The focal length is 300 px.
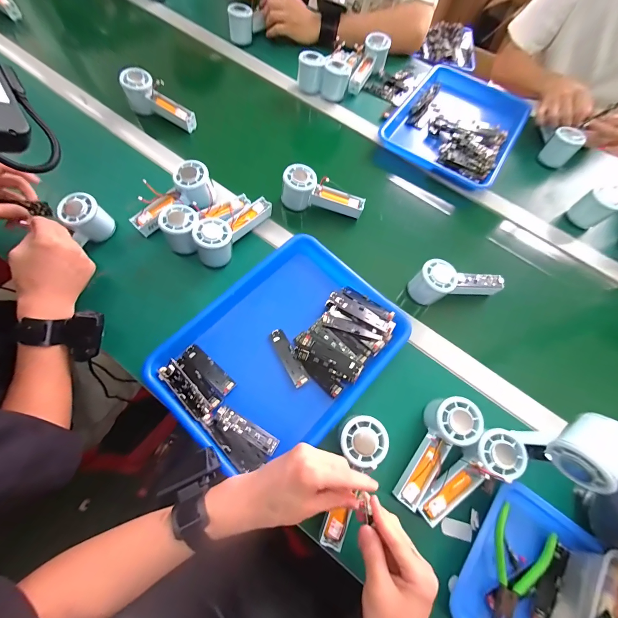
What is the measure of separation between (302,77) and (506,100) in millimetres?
488

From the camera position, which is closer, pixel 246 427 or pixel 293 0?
pixel 246 427

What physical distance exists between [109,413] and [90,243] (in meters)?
0.33

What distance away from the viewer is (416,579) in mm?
285

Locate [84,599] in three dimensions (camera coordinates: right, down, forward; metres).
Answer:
(-0.213, 0.276, 0.282)

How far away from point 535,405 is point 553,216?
0.41 meters

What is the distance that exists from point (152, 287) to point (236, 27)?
705 mm

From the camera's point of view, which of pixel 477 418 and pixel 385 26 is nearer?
pixel 477 418

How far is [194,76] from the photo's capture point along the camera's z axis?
4.729ft

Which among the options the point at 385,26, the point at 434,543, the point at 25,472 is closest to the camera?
the point at 25,472

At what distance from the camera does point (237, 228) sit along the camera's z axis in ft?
1.59

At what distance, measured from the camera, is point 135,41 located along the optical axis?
1.21 m

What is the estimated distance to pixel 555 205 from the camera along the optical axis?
0.60 metres

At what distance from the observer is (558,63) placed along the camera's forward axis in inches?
29.55

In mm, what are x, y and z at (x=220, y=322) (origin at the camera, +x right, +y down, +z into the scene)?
(-136, 20, 458)

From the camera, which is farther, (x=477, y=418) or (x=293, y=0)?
(x=293, y=0)

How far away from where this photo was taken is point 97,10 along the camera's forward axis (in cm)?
112.5

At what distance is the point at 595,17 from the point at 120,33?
1.54 metres

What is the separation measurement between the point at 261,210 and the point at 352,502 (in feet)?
1.47

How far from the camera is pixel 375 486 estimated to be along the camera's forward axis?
0.32m

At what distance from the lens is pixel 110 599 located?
0.29 m

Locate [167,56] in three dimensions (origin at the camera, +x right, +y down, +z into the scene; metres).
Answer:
(-0.626, -1.120, 1.316)

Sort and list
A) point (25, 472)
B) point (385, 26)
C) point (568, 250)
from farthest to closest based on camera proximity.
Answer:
1. point (385, 26)
2. point (568, 250)
3. point (25, 472)
